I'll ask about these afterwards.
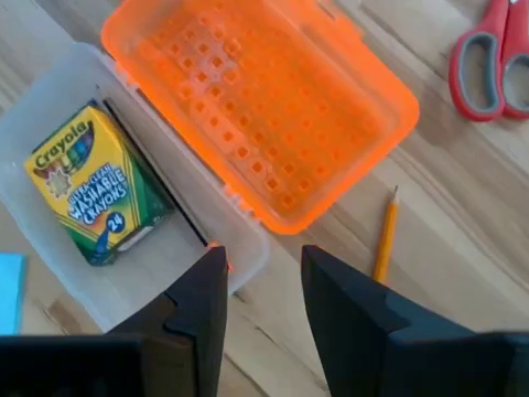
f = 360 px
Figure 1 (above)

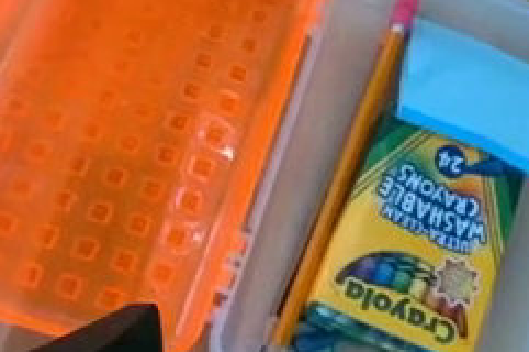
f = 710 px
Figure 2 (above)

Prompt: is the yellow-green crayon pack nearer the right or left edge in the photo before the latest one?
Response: left

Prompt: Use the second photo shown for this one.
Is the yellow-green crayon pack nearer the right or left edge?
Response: right

